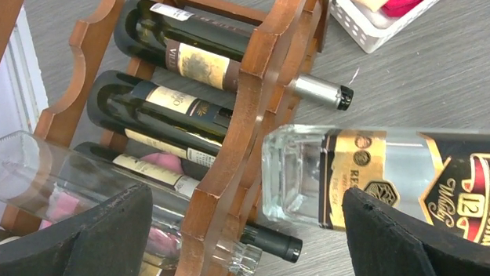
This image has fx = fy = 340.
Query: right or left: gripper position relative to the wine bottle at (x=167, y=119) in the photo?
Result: Right.
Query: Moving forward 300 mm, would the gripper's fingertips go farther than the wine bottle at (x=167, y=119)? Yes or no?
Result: Yes.
